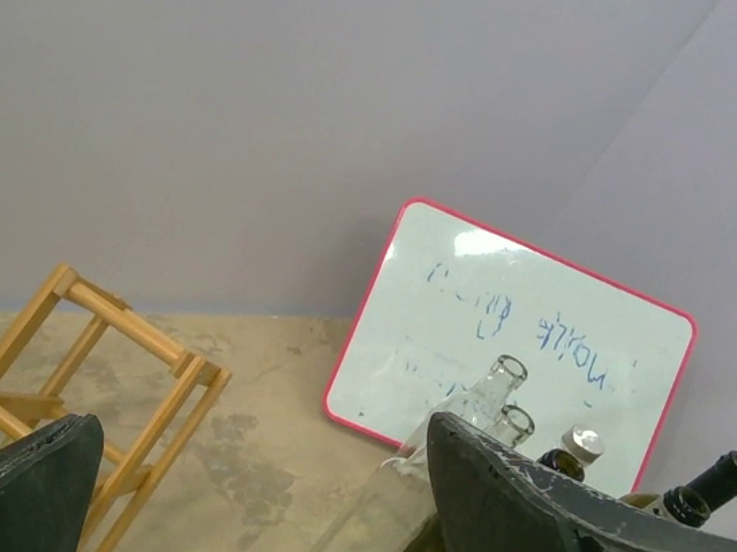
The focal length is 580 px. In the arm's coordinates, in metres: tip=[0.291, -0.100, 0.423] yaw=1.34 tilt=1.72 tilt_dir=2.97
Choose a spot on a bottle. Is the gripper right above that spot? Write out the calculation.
Bottle: pixel (372, 532)
Spot straight below the gripper: below the picture
Offset right in the picture ≈ 0.174 m
Offset up in the picture ≈ 0.160 m
Picture right, in the arm's axes = (cos(yaw), sin(yaw)) = (cos(1.34), sin(1.34)) = (0.229, 0.973)
Picture up, in the arm's axes = (-sin(yaw), cos(yaw)) = (-0.973, 0.229)
Move = offset right * picture right + offset up * picture up = 0.174 * (0.229, 0.973) + 0.160 * (-0.973, 0.229) = (-0.116, 0.206) m
New position = tip + move = (0.291, -0.100) + (-0.116, 0.206) = (0.175, 0.106) m
Length of the move = sqrt((-0.116)^2 + 0.206^2) = 0.236 m
Lined up (within 0.02 m)? 0.236 >= 0.02, so no
